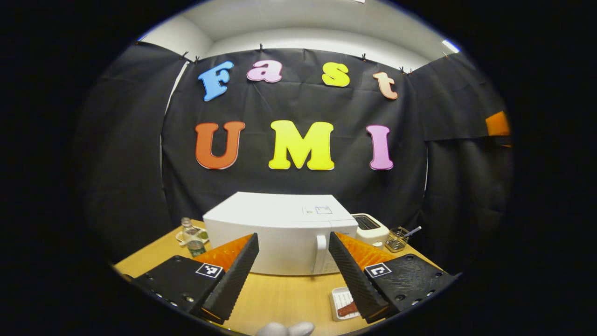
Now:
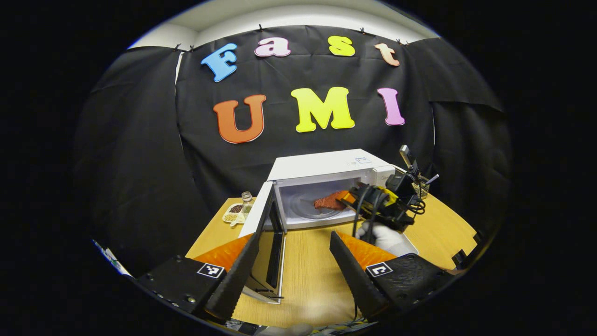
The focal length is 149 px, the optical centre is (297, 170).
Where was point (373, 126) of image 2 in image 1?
[355, 169]
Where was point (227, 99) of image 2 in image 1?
[209, 120]
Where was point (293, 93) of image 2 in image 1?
[273, 125]
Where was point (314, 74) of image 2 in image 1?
[299, 106]
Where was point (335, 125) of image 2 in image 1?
[311, 166]
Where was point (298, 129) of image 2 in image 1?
[271, 165]
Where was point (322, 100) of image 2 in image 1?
[303, 135]
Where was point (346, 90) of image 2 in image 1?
[330, 127]
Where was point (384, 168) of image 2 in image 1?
[343, 222]
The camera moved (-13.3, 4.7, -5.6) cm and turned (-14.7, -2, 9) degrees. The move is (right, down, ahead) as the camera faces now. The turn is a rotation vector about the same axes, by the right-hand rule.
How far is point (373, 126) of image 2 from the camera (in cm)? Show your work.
In image 1: (355, 169)
Lens distortion: too large to triangulate
Estimated depth ~ 77.5 cm
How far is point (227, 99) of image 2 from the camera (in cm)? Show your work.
In image 1: (209, 120)
Lens distortion: too large to triangulate
Estimated depth ~ 67.4 cm
